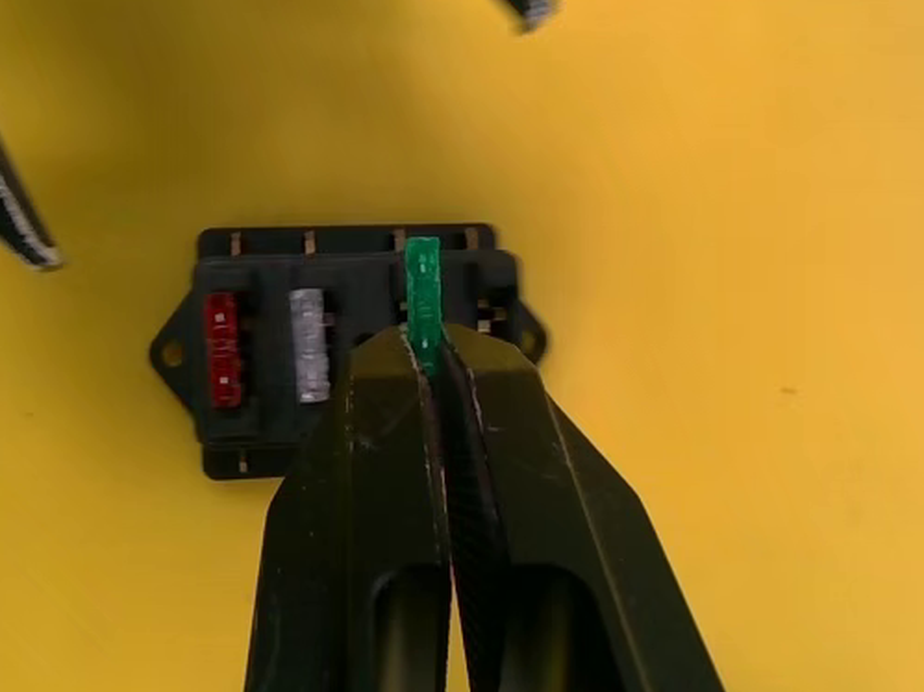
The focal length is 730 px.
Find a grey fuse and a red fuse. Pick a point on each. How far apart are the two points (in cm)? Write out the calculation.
Grey fuse: at (308, 308), depth ≈ 13.6 cm
Red fuse: at (221, 322), depth ≈ 13.4 cm
Gap across the image ≈ 1.6 cm
Depth gap = 13.6 - 13.4 = 0.2 cm
Total distance = √(gap across the image² + depth gap²) = √(1.6² + 0.2²) = 1.6 cm
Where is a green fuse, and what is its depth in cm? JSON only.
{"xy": [423, 252], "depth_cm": 10.7}
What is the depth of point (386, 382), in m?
0.076
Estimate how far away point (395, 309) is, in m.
0.140
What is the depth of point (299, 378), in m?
0.135
